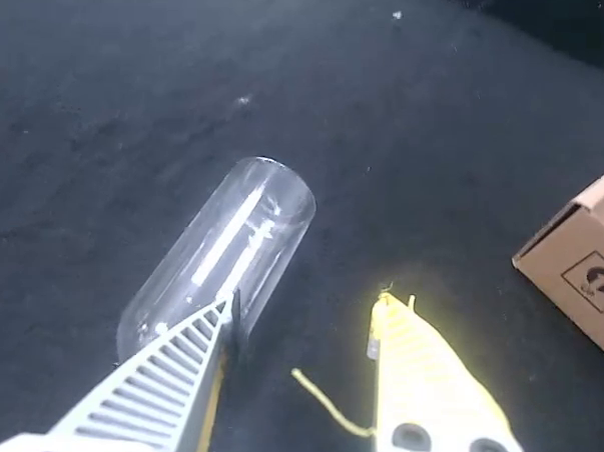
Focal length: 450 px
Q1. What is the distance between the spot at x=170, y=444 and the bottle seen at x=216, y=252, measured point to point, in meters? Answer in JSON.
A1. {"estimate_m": 0.113}

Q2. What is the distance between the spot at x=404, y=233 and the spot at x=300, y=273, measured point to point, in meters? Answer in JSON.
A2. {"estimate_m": 0.059}

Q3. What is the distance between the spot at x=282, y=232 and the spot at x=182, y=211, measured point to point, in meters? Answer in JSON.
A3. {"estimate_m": 0.051}

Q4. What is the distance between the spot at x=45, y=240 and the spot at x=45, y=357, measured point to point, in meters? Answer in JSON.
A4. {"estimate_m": 0.051}

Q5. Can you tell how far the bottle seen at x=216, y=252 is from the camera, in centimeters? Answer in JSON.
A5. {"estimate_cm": 18.5}

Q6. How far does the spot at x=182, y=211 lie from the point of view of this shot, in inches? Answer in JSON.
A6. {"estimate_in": 8.3}

